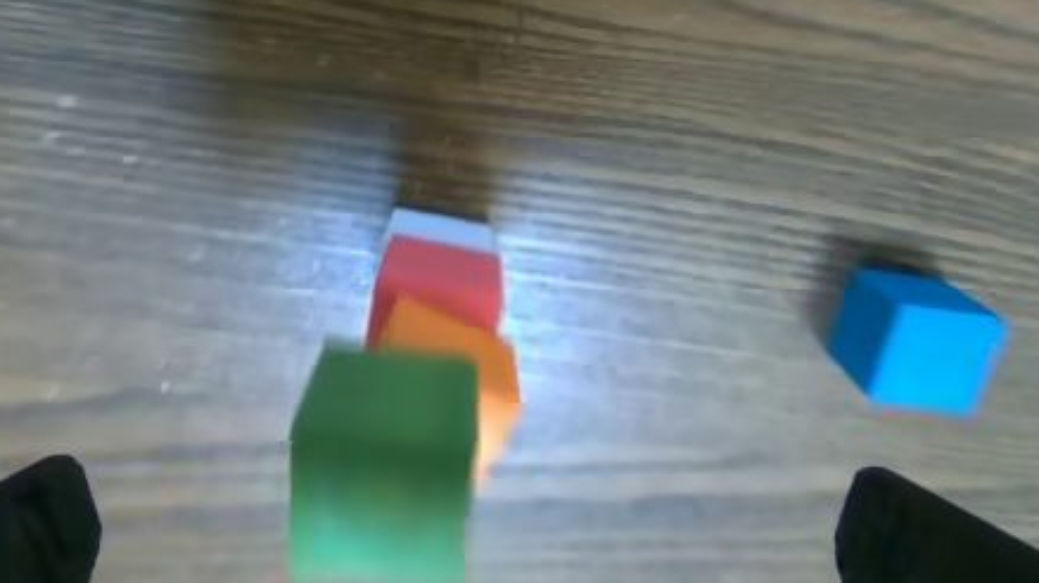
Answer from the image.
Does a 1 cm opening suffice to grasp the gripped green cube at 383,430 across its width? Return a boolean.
false
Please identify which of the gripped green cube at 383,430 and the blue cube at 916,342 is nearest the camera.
the gripped green cube
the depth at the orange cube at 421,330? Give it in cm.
14.1 cm
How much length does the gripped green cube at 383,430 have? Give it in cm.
3.4 cm
